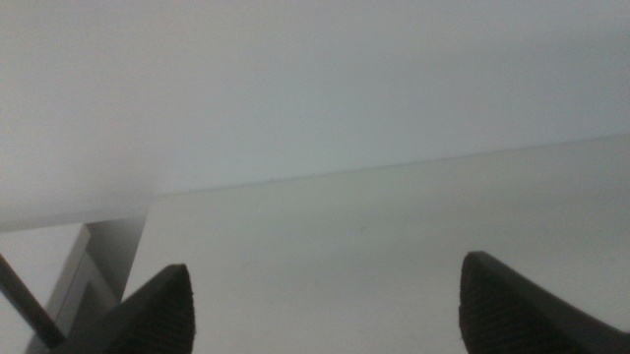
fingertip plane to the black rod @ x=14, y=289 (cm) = 26.2
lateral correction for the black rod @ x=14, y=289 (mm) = left: 293
